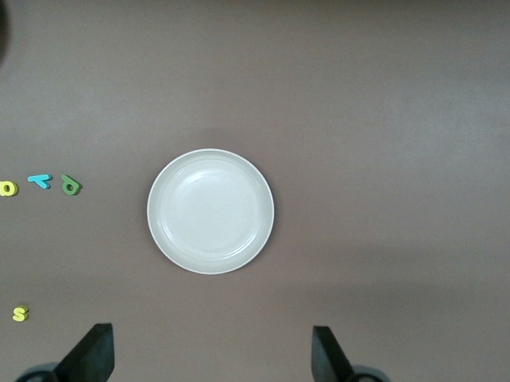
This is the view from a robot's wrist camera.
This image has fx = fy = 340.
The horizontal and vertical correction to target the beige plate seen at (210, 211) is three centimetres left and one centimetre up.
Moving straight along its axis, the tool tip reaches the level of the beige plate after thirty-nine centimetres.
